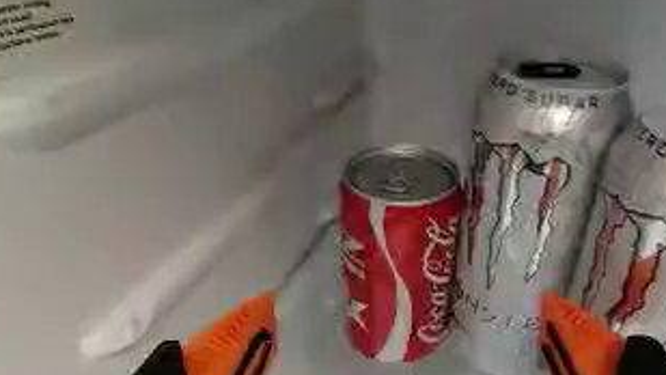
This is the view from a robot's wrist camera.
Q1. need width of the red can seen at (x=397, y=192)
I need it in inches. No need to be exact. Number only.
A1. 2

